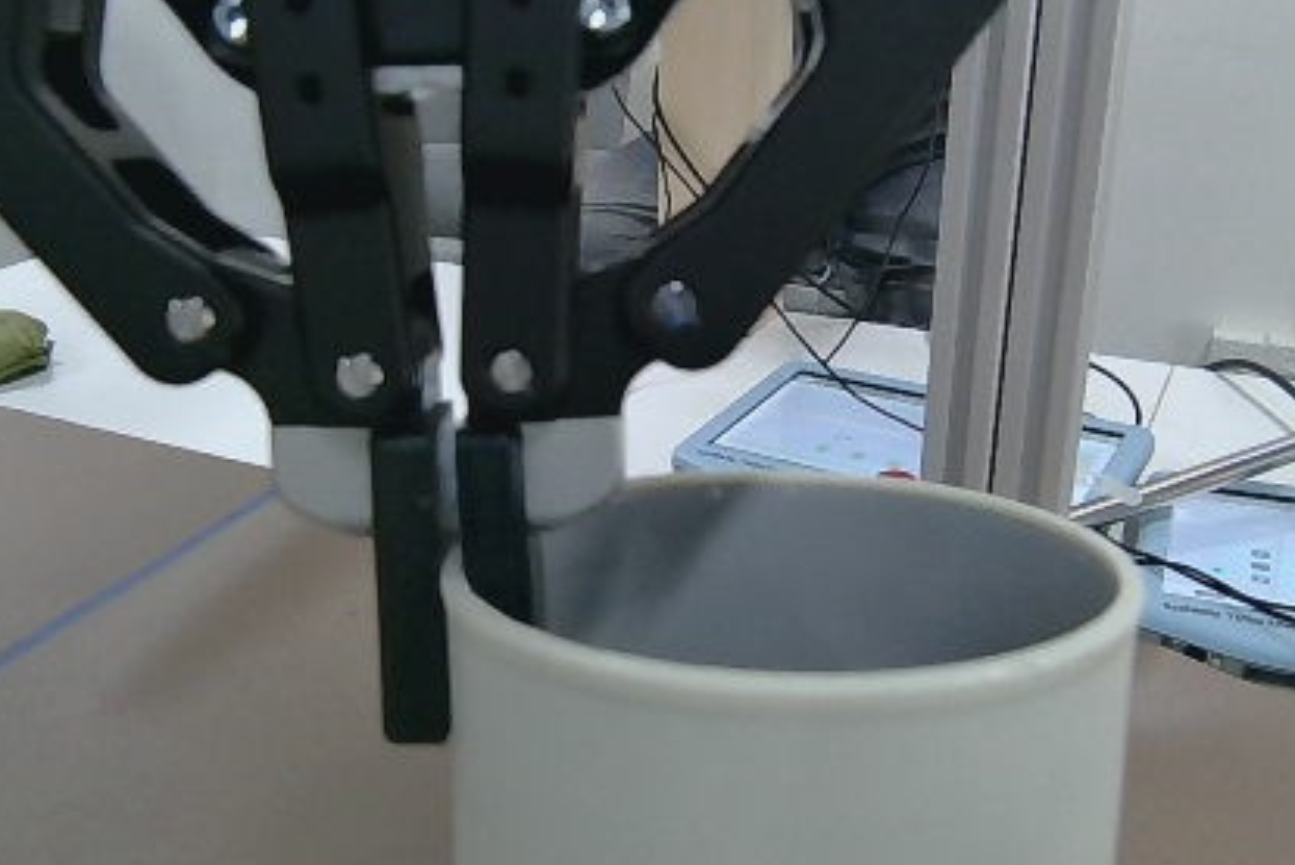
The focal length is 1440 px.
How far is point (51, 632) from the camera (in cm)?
67.8
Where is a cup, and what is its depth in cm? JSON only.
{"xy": [794, 757], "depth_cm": 14.0}
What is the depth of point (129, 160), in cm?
17.2
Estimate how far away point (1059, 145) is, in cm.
56.1
